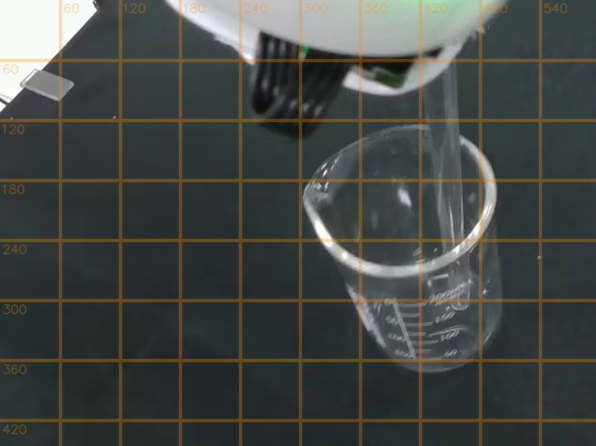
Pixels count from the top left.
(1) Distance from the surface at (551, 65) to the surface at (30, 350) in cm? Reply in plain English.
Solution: Close to 33.6 cm.
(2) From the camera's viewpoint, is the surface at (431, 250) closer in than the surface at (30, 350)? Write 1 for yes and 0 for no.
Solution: 1
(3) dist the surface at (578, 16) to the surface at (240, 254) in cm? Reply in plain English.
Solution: About 24.4 cm apart.
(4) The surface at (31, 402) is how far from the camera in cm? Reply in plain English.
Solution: Approximately 37.6 cm.
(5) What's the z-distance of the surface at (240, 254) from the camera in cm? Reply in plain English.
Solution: Close to 39.4 cm.
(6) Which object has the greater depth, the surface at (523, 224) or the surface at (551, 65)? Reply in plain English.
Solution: It's the surface at (551, 65).
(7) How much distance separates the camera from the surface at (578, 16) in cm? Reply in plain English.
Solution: The surface at (578, 16) sits about 42.6 cm away.
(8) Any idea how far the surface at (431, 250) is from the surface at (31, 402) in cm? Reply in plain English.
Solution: roughly 22.4 cm
